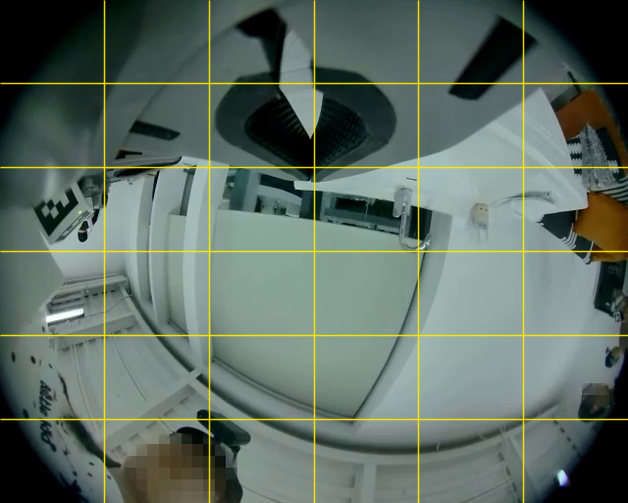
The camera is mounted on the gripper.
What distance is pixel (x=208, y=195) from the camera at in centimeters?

100

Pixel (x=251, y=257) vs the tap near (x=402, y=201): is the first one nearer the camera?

nope

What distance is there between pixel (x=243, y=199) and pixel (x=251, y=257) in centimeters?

74

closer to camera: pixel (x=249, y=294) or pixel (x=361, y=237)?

pixel (x=361, y=237)

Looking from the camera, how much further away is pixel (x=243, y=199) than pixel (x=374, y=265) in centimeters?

60

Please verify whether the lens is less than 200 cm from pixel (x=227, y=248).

yep

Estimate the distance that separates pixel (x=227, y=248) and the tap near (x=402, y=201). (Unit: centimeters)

120

